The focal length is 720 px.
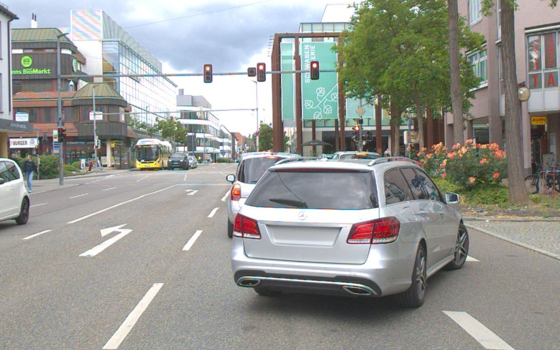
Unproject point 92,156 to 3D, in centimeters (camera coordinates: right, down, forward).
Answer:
(-2079, -198, 7930)

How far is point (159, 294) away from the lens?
26.1 feet

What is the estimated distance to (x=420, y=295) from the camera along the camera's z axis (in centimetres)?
710

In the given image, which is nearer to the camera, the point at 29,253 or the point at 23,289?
the point at 23,289

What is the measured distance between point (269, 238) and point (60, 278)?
3.44m

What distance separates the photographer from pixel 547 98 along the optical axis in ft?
115

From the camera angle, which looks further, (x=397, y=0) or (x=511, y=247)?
(x=397, y=0)

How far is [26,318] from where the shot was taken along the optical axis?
684 centimetres

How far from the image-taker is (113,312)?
698 cm

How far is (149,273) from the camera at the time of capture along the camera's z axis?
9363 mm

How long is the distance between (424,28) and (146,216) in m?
16.4

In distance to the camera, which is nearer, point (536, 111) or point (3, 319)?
point (3, 319)

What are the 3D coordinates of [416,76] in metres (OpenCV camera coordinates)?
(5.23, -3.61, 27.37)

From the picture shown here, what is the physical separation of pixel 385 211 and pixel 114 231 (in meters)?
8.79

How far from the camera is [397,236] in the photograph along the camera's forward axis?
6501 mm

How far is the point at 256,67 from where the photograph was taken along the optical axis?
134 ft

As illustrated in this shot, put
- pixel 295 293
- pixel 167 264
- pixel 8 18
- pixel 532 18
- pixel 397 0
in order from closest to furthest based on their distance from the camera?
1. pixel 295 293
2. pixel 167 264
3. pixel 397 0
4. pixel 532 18
5. pixel 8 18

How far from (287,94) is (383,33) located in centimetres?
4235

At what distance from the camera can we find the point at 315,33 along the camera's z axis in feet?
233

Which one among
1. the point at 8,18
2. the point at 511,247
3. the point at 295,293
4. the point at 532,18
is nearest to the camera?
the point at 295,293

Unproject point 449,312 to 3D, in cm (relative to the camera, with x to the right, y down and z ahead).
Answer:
(168, 129, 711)

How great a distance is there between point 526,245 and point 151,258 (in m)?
6.68

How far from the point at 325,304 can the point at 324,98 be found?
6467cm
